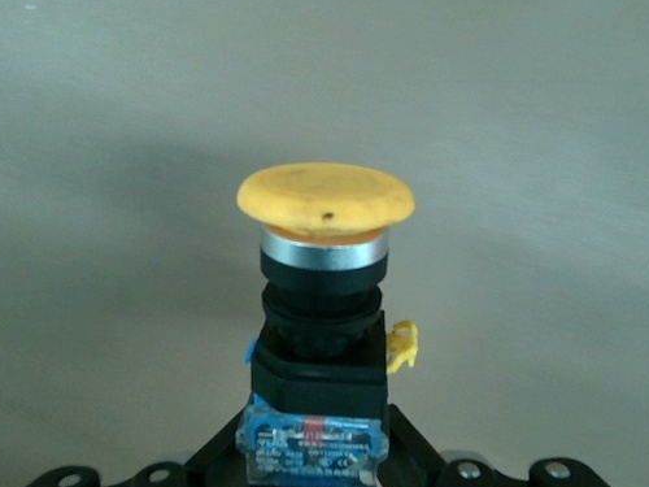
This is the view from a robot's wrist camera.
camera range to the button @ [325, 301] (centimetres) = 11.2
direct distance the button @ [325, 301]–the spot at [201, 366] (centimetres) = 20.0
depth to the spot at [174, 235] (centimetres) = 28.0
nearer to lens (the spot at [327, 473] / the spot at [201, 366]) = spot at [327, 473]
